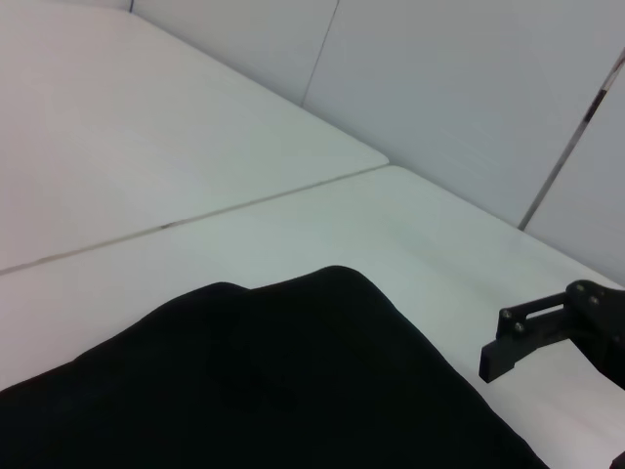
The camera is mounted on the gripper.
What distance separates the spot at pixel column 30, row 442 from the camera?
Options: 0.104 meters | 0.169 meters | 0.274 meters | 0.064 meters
0.274 meters
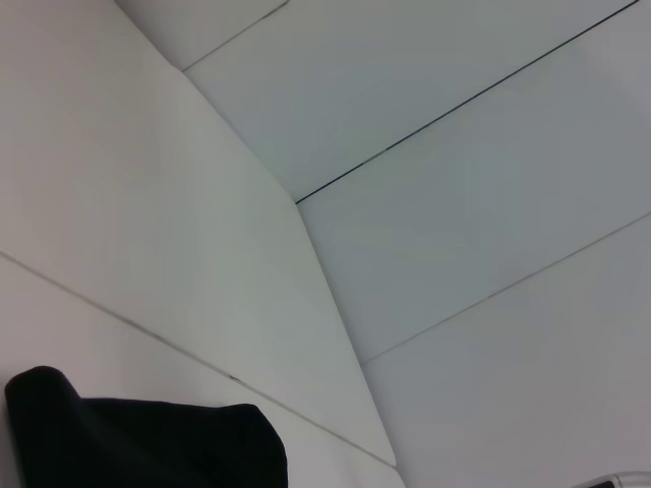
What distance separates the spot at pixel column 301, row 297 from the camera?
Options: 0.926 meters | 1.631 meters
0.926 meters
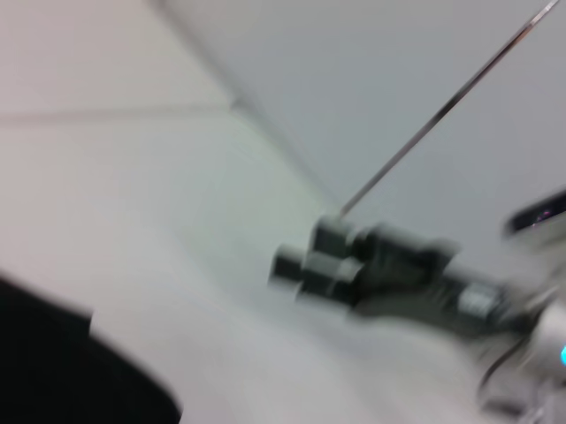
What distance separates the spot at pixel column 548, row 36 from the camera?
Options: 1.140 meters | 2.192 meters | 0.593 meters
0.593 meters
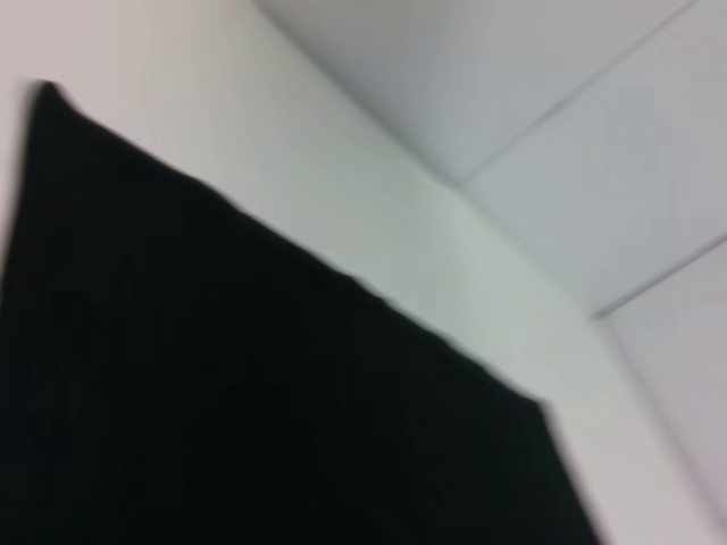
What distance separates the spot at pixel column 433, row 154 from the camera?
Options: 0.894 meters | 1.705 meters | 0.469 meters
0.894 meters
